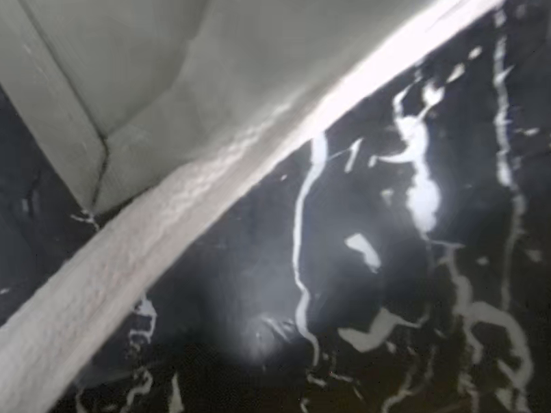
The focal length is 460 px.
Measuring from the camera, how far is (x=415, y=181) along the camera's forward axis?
0.130m

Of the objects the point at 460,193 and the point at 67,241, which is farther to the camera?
the point at 460,193

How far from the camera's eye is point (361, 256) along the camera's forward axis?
0.127 meters

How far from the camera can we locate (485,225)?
138mm

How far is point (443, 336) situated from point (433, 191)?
0.120 ft

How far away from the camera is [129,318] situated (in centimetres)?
10.8

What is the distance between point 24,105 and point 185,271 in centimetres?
5.3

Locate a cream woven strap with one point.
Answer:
[87,286]

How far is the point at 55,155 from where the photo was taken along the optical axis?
0.098 meters

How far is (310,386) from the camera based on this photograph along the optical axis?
0.416 ft

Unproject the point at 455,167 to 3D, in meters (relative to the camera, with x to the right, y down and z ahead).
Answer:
(0.043, -0.010, 0.133)

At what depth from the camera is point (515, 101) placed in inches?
5.36

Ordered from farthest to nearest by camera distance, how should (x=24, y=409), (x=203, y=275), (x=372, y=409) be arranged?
1. (x=372, y=409)
2. (x=203, y=275)
3. (x=24, y=409)

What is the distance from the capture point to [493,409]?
5.73 inches

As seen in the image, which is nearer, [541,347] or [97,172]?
[97,172]

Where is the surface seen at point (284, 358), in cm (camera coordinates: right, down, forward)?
(0.1, 3.7, 12.3)

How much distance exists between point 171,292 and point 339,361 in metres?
0.048
